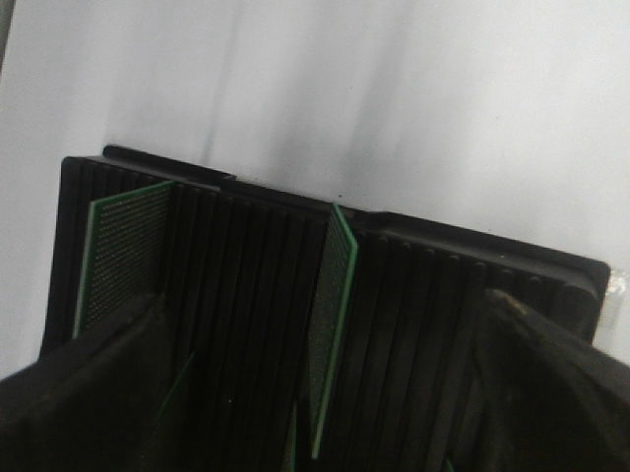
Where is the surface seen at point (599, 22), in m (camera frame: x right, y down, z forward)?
(0.116, -0.078, 0.198)

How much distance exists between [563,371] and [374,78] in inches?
7.24

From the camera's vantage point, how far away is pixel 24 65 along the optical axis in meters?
0.33

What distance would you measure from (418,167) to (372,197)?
2.6 cm

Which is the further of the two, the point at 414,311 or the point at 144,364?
the point at 414,311

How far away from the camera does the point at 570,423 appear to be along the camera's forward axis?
7.1cm

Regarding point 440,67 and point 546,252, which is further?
point 440,67

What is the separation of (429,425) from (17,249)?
285 millimetres

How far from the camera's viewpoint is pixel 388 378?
194 mm

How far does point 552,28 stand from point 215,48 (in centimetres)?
17.1

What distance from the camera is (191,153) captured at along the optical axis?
27.4 cm

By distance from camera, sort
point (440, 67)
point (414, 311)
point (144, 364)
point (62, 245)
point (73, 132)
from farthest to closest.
1. point (73, 132)
2. point (62, 245)
3. point (440, 67)
4. point (414, 311)
5. point (144, 364)

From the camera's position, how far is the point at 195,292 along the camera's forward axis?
0.23 metres

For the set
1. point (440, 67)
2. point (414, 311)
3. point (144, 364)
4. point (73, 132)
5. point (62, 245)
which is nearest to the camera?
point (144, 364)

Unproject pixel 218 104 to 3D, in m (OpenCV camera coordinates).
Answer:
(-0.054, -0.061, 0.269)

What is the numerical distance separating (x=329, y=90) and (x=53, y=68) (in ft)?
0.65

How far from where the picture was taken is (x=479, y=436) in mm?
180

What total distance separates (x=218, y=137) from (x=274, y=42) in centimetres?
5.9

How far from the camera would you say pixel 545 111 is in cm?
20.4

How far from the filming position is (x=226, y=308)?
8.77 inches

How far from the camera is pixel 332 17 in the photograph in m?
0.24

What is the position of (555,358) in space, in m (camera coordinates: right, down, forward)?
(0.038, 0.023, 0.077)

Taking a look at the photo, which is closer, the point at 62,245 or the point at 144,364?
the point at 144,364
